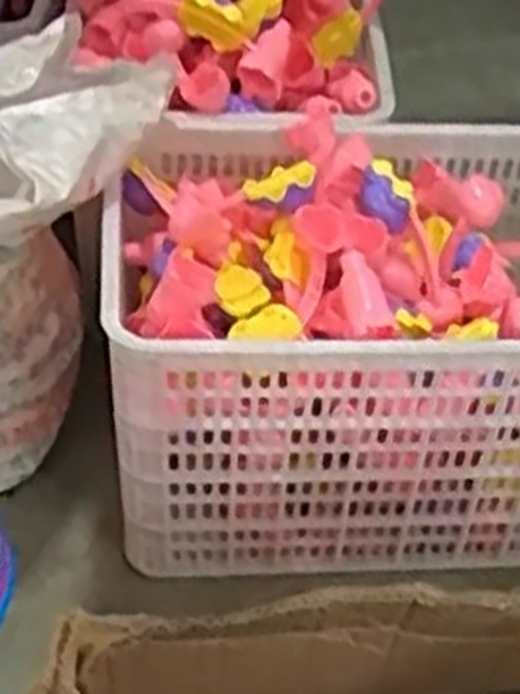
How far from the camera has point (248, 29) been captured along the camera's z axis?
4.809 ft

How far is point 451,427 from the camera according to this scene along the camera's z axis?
1.251 m

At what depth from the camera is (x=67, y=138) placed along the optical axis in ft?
3.981

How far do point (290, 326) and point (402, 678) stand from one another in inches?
19.76

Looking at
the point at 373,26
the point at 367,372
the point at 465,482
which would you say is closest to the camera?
the point at 367,372

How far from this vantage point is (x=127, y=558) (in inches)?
55.03

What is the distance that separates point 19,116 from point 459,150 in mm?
564

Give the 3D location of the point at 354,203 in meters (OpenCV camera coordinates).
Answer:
(0.115, -0.171, 1.371)

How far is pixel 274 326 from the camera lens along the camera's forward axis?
1.246 metres

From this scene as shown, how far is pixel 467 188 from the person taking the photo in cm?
137.0

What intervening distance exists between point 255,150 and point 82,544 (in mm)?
538

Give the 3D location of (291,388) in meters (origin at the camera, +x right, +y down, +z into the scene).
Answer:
(0.034, 0.044, 1.191)

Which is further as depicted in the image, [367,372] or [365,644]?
[367,372]

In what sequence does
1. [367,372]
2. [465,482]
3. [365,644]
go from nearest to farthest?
[365,644]
[367,372]
[465,482]

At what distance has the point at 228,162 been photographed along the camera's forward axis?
1.431m

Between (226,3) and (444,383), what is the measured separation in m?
0.578

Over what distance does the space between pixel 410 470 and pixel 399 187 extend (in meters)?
0.328

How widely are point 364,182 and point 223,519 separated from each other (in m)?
0.435

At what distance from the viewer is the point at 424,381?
119.2 cm

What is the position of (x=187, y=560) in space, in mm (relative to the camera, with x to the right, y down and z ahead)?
(-91, 265, 1380)

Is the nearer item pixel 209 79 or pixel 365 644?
pixel 365 644

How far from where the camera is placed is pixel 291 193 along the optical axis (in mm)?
1274

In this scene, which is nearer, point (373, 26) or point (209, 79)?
point (209, 79)
